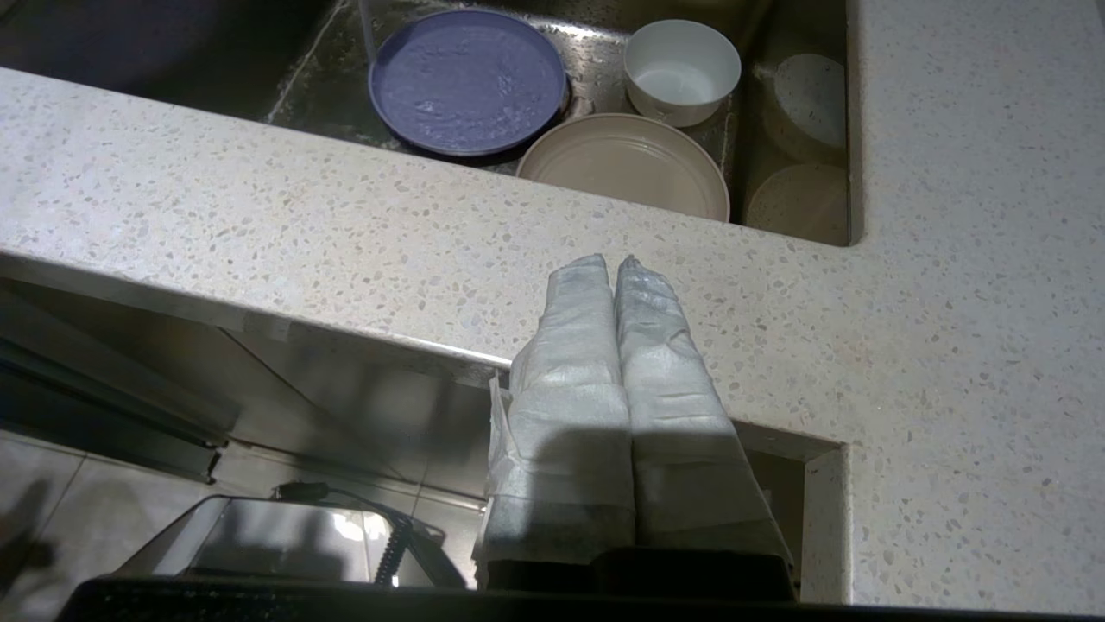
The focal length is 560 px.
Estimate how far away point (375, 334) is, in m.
0.235
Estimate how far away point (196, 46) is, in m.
0.458
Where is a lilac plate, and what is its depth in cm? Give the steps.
Location: (466, 80)
Edges: (368, 85), (567, 85)
Size in the image = 567 - 368 = 199 px
Actual size ~ 20.1 cm
Distance from the camera = focal length * actual size / size in the image = 560 * 20.1 / 199 = 56.6 cm
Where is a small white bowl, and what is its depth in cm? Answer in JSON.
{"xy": [681, 70], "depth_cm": 60.0}
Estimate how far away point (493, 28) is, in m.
0.601
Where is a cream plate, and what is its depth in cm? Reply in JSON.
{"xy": [622, 163], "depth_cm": 54.5}
